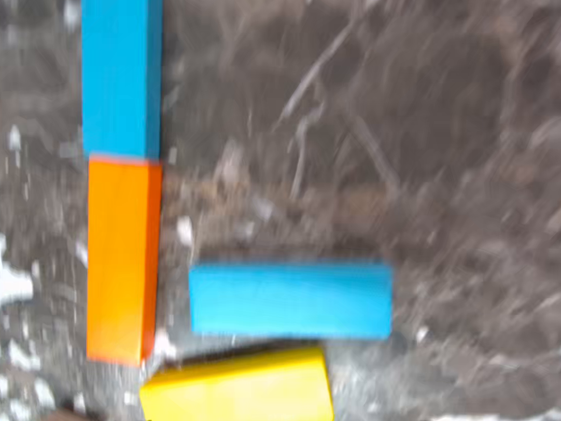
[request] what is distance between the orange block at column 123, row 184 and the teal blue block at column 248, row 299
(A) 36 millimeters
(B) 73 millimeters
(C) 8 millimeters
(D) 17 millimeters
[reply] (B)
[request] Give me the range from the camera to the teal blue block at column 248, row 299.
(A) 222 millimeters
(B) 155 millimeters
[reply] (B)
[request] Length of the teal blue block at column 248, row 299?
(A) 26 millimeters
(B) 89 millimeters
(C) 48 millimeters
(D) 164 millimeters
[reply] (B)
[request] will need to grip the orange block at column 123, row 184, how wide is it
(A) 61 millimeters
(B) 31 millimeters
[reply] (B)
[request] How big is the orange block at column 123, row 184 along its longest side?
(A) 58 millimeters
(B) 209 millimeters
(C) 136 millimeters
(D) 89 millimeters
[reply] (D)
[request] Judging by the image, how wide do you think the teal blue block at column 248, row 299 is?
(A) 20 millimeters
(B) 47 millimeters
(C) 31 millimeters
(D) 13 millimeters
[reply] (C)
